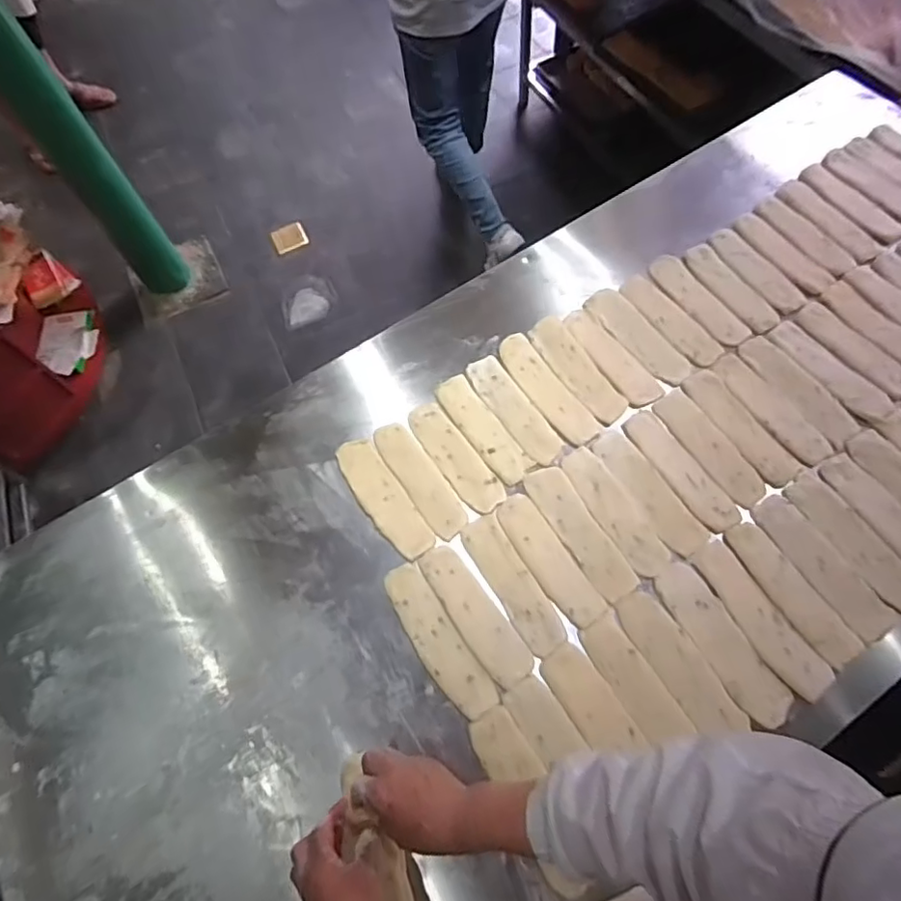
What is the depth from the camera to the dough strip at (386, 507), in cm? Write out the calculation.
Edge pixels: (344, 443), (421, 554)
Real span parallel to the image plane ≈ 18.9 cm
Span in the image = √((421 − 344)² + (554 − 443)²) = 135 px
Focal length ≈ 590 px
Depth = focal length × real span ÷ span in the image = 590 × 18.9 ÷ 135 = 82.6 cm
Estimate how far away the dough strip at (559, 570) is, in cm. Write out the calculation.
Edge pixels: (505, 502), (593, 622)
Real span parallel to the image plane ≈ 19.6 cm
Span in the image = √((593 − 505)² + (622 − 502)²) = 149 px
Depth = focal length × real span ÷ span in the image = 590 × 19.6 ÷ 149 = 77.6 cm
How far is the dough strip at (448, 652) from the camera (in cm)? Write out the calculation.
Edge pixels: (390, 571), (484, 713)
Real span parallel to the image plane ≈ 21.3 cm
Span in the image = √((484 − 390)² + (713 − 571)²) = 170 px
Depth = focal length × real span ÷ span in the image = 590 × 21.3 ÷ 170 = 73.9 cm
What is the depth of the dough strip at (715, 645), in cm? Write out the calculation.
Edge pixels: (663, 570), (782, 723)
Real span parallel to the image plane ≈ 23.5 cm
Span in the image = √((782 − 663)² + (723 − 570)²) = 194 px
Depth = focal length × real span ÷ span in the image = 590 × 23.5 ÷ 194 = 71.5 cm
